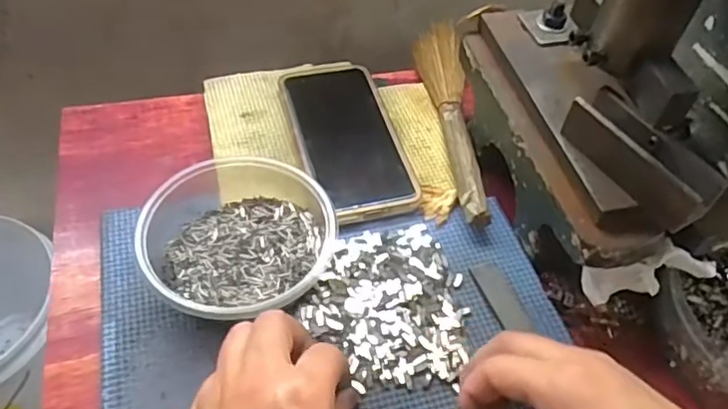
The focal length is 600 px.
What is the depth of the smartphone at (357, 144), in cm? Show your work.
Edge pixels: (314, 65), (380, 218)
Actual size across the view ≈ 12.8 cm
Size in pixels = √((380 − 314)² + (218 − 65)²) = 167 px
Depth = focal length × actual size ÷ size in pixels = 600 × 12.8 ÷ 167 = 46.0 cm
